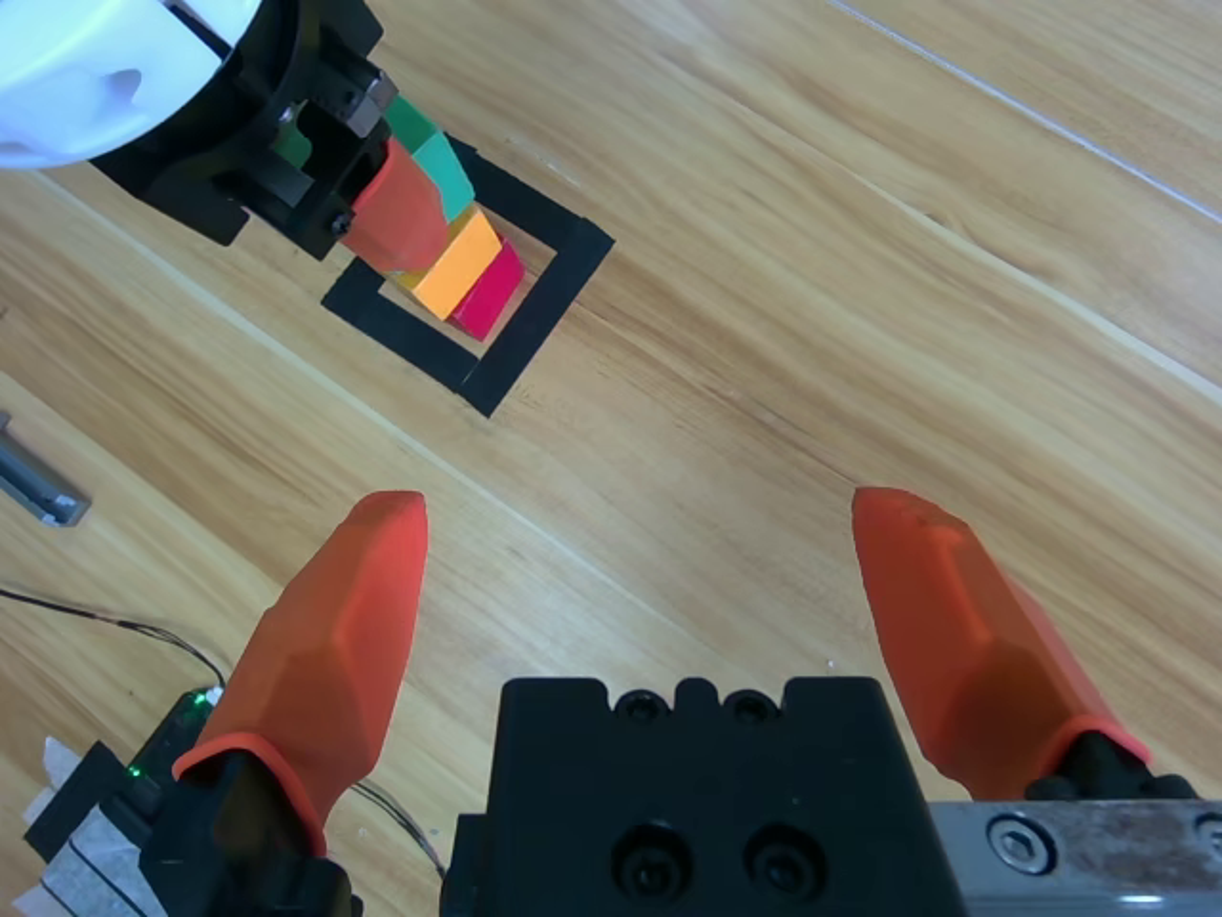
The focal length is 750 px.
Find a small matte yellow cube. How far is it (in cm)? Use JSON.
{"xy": [447, 281], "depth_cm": 28.7}
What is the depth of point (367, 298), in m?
0.36
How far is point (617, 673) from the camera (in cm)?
33.0
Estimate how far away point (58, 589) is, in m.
0.35
